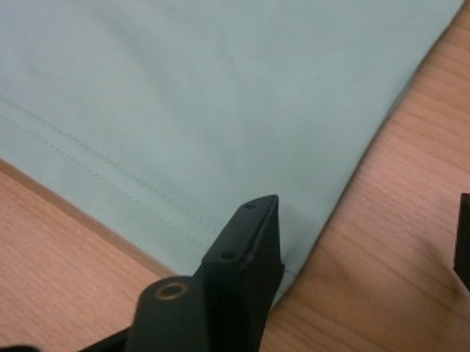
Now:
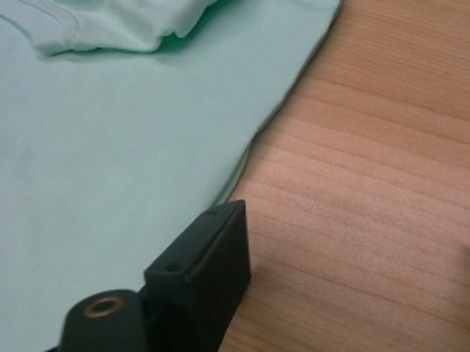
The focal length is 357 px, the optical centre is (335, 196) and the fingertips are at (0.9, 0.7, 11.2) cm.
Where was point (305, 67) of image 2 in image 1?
[465, 2]
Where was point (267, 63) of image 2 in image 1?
out of view
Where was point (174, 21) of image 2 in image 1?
out of view
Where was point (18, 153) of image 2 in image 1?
[214, 34]
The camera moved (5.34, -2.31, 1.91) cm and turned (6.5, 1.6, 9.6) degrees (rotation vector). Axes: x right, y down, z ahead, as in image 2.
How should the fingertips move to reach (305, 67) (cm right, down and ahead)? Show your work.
In image 1: (465, 2)
Lens distortion: small
Without the rotation = (465, 2) rotated by (-6.5, -1.6, -9.6) degrees = (418, 36)
Parallax in x = 418 − 305 = 113 px
Pixels from centre = 418 − 335 = 83 px
Depth = (focal length × move right − pixels from centre × move ahead) ÷ parallax = (357 × 5.34 − 83 × 1.91) ÷ 113 = (1906.38 − 158.53) ÷ 113 = 1747.85 ÷ 113 = 15.5 cm
Right of the camera = (x − centre x) × depth ÷ focal length = (305 − 335) × 15.5 ÷ 357 = -1.3 cm
Down from the camera = (y − centre y) × depth ÷ focal length = (67 − 196) × 15.5 ÷ 357 = -5.6 cm
Offset = (right, down, depth) − fingertips = (-1.3, -5.6, 15.5) − (0.9, 0.7, 11.2) = (-2.2, -6.3, 4.3) cm
Between the fingers? no
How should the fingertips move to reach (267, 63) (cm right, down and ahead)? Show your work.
In image 1: out of view, so can't triangulate
Depth by eye ≈ 15.0 cm
Right of the camera = (x − centre x) × depth ÷ focal length = (267 − 335) × 15.0 ÷ 357 = -2.9 cm
Down from the camera = (y − centre y) × depth ÷ focal length = (63 − 196) × 15.0 ÷ 357 = -5.6 cm
Offset = (right, down, depth) − fingertips = (-2.9, -5.6, 15.0) − (0.9, 0.7, 11.2) = (-3.8, -6.3, 3.8) cm
Between the fingers? no
